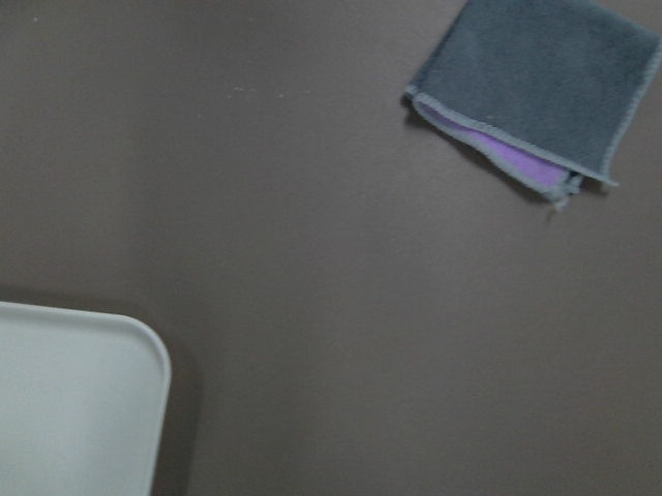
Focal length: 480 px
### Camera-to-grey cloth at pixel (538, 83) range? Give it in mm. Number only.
299

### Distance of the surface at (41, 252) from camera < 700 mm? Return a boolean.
true

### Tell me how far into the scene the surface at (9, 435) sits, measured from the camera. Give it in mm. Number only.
271

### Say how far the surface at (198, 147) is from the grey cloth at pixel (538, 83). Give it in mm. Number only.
217

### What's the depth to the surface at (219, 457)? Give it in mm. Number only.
271

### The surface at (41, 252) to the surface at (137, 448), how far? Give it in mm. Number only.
131

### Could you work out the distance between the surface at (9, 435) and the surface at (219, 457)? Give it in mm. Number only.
121

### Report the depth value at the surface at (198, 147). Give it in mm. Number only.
302

